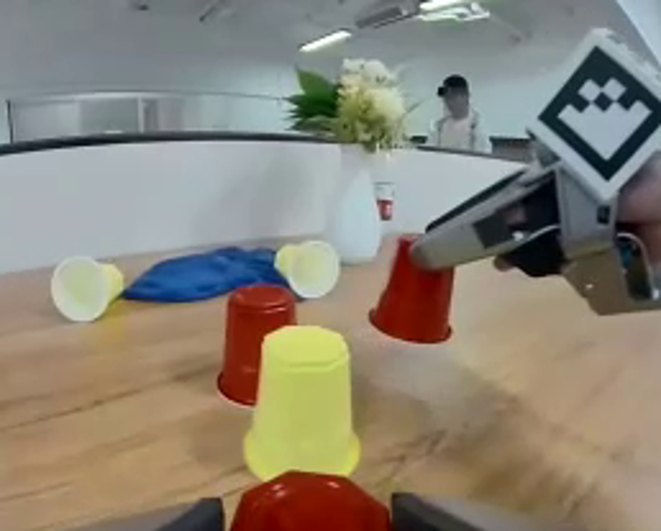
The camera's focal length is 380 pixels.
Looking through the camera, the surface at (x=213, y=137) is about 73.3 cm away.
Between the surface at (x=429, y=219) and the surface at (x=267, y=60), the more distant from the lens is the surface at (x=267, y=60).
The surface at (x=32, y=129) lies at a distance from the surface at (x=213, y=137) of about 544.3 cm.
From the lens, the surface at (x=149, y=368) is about 30.4 cm away.
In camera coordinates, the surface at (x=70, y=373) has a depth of 28.3 cm.
